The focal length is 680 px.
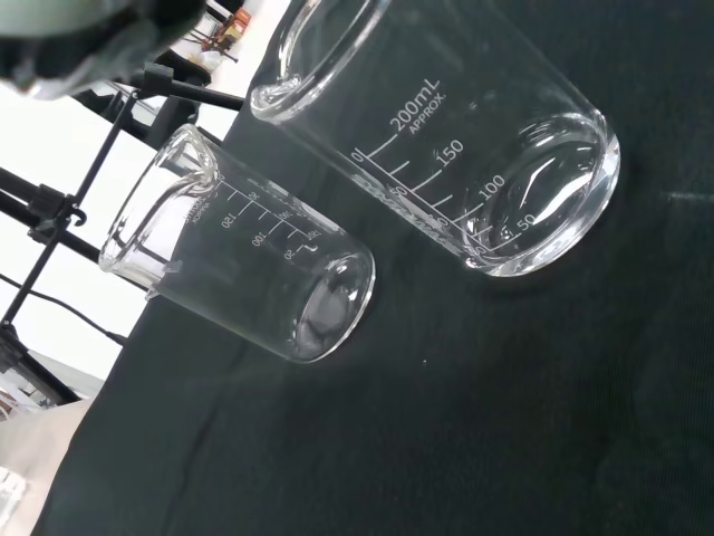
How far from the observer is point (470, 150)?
18.5cm

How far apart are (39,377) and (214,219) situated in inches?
19.92

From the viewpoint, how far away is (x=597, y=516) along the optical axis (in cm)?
15.6

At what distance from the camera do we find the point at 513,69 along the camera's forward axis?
186 mm

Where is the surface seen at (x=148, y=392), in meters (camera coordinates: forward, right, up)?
(0.451, -0.139, -0.081)

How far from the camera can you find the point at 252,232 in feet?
0.875

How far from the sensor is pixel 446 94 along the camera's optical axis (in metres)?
0.176

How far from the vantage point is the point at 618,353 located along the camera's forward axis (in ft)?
0.572

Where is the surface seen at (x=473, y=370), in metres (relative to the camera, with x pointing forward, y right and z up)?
(0.214, 0.036, -0.032)

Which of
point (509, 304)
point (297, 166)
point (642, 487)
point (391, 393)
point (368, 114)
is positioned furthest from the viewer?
point (297, 166)

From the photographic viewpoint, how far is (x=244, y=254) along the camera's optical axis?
0.267 metres

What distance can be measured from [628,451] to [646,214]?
0.068 metres

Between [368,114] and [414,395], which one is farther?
[414,395]

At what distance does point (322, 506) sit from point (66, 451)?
36.1cm

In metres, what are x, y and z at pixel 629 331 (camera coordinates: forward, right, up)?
(0.175, 0.069, -0.016)

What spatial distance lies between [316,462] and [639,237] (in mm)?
142

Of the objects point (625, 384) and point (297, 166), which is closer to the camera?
point (625, 384)

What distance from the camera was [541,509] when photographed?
0.555ft

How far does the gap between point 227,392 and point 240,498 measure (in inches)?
3.01

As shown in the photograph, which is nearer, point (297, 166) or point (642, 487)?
point (642, 487)

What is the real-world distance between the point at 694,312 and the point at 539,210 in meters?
0.054

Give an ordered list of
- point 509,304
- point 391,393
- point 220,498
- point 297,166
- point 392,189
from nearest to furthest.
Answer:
point 392,189 → point 509,304 → point 391,393 → point 220,498 → point 297,166

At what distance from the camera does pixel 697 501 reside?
14.1 cm
